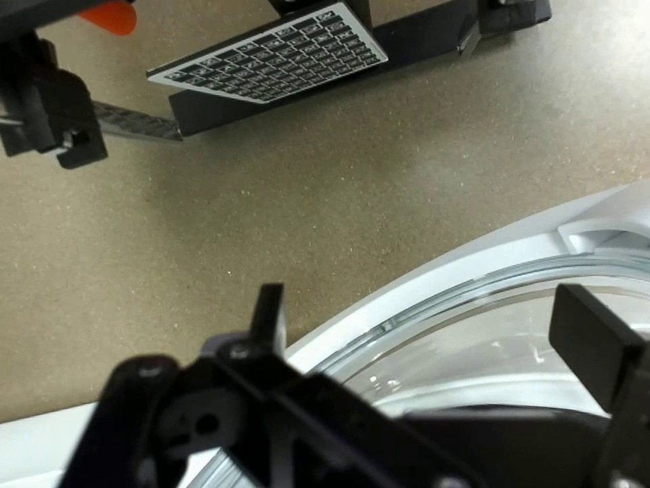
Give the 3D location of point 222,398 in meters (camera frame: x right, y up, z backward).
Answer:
(-0.023, -0.035, -0.113)

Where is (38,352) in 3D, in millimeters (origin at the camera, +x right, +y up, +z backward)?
(-577, -219, -998)

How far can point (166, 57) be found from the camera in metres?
0.893

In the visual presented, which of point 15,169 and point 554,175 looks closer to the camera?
point 554,175

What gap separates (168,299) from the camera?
3.130ft

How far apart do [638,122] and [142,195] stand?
2.871 feet

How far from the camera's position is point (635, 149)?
0.826m

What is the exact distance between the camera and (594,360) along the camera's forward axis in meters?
0.137

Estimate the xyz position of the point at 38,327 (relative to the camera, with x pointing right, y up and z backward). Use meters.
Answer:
(-0.575, -0.166, -0.994)

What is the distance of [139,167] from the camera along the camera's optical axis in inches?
36.64

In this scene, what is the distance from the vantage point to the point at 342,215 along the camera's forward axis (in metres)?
0.899

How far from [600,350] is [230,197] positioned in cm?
83.0

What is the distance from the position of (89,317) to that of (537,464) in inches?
40.50

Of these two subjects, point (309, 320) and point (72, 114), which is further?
point (309, 320)

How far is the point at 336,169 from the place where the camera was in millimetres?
888

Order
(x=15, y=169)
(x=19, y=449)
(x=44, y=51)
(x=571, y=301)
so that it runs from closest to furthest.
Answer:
1. (x=571, y=301)
2. (x=44, y=51)
3. (x=19, y=449)
4. (x=15, y=169)

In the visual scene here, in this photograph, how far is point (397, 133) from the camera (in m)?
0.869

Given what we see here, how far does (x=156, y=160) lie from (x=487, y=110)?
598mm

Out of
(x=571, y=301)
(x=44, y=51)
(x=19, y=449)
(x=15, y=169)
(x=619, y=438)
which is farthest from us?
(x=15, y=169)

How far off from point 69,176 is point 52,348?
1.134ft

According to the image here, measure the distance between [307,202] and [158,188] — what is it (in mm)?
282

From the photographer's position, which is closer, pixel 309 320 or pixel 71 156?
pixel 71 156

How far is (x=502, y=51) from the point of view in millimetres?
830
